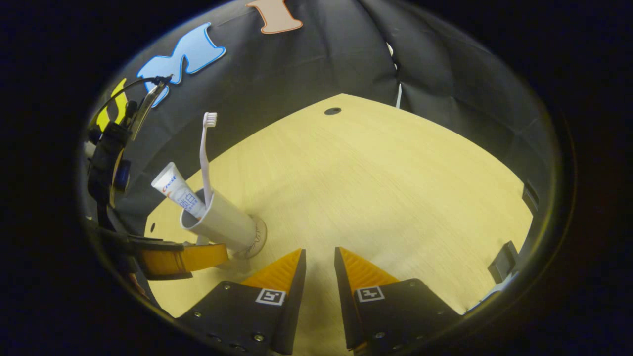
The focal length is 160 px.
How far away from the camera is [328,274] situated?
170mm

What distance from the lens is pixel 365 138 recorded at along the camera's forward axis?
32.4cm

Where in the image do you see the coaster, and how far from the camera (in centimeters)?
(258, 237), 23.0 centimeters

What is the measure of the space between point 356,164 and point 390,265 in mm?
198

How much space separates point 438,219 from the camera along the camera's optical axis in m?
0.166

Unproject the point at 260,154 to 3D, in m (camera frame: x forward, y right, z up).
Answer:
(0.409, -0.155, 0.085)

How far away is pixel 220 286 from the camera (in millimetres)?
61

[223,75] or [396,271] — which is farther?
[223,75]

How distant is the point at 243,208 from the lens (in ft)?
0.949

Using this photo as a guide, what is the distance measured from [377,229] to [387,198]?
5.7 cm

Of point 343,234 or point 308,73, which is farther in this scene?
point 308,73

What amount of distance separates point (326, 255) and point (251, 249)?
0.393ft

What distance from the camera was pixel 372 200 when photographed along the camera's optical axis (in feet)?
0.732

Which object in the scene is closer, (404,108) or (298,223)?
(298,223)

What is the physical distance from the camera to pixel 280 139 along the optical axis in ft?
1.421

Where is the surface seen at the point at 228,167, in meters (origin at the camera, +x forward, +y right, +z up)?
(0.422, -0.264, 0.048)

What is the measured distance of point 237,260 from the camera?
0.695 feet

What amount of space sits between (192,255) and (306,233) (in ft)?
0.522
